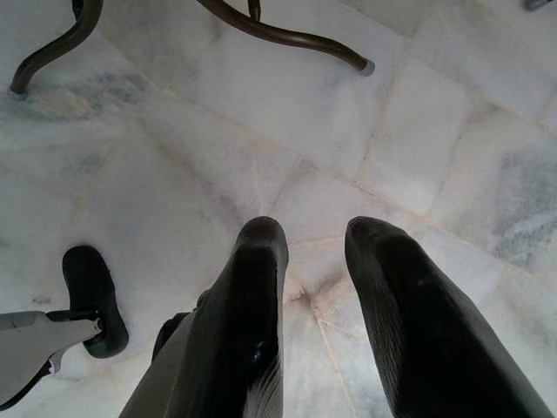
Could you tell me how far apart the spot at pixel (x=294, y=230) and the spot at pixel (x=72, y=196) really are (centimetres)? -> approx 40.4 cm
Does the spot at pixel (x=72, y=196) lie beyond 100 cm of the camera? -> no
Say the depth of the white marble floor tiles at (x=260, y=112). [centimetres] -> I'd estimate 64.7 cm.
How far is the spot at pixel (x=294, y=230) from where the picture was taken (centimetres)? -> Roughly 63.4 cm from the viewpoint.
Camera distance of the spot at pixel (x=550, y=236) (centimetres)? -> Looks like 64.6 cm.
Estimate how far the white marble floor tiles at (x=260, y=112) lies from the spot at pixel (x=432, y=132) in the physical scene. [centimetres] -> About 32.2 cm.
